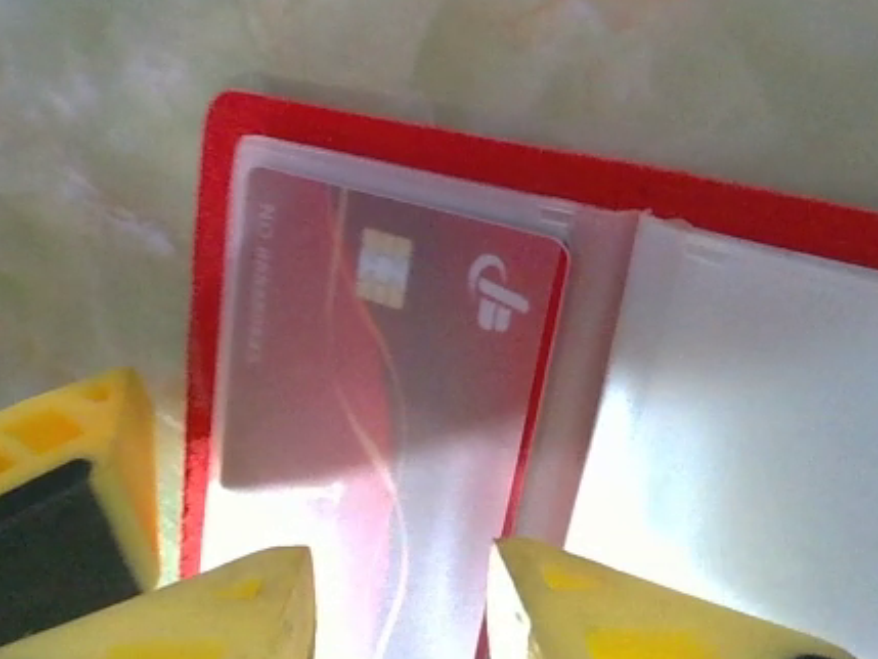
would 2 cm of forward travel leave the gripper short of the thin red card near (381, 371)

Yep

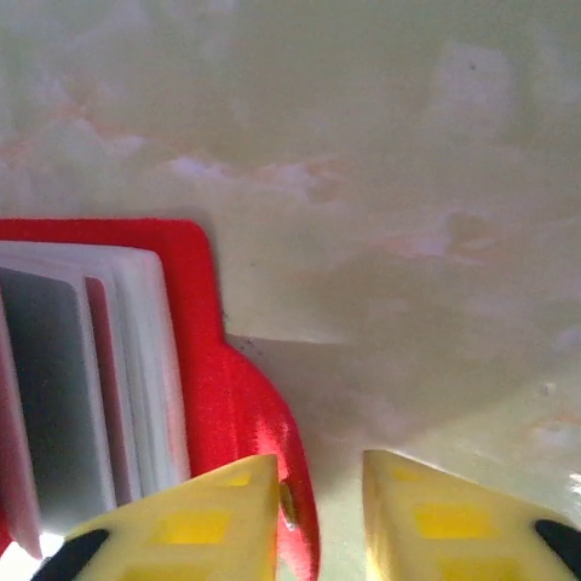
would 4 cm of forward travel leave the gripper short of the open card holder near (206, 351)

Nope

